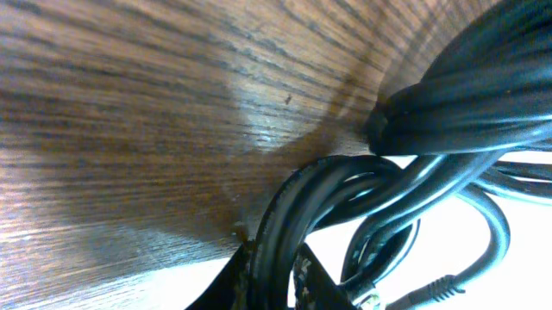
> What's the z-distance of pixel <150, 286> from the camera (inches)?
About 3.1 inches.
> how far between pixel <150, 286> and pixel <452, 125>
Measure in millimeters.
About 89 millimeters.
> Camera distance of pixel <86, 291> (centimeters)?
About 6.3 centimeters.
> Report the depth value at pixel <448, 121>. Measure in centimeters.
About 6.6 centimeters.
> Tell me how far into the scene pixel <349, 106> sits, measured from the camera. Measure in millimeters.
About 75 millimeters.
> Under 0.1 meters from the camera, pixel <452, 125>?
Yes.
